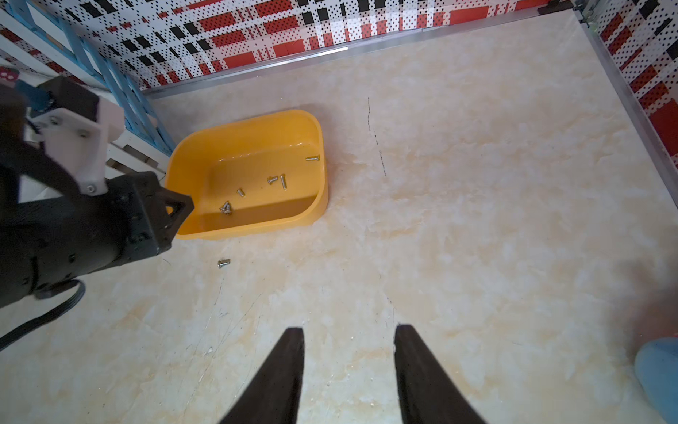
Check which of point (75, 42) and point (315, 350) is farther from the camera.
point (75, 42)
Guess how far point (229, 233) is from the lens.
33.1 centimeters
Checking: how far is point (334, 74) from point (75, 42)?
43.8 centimeters
